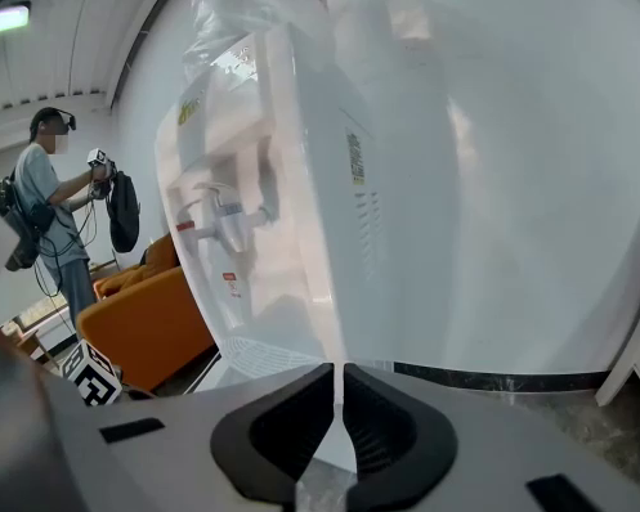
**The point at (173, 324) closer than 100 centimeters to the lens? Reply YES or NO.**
YES

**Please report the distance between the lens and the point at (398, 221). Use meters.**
0.446 meters

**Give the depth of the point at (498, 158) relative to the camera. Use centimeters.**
29.4 centimeters

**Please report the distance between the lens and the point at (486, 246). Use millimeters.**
355 millimeters

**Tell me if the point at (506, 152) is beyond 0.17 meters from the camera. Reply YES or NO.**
YES

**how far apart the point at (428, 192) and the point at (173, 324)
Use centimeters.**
99.5 centimeters

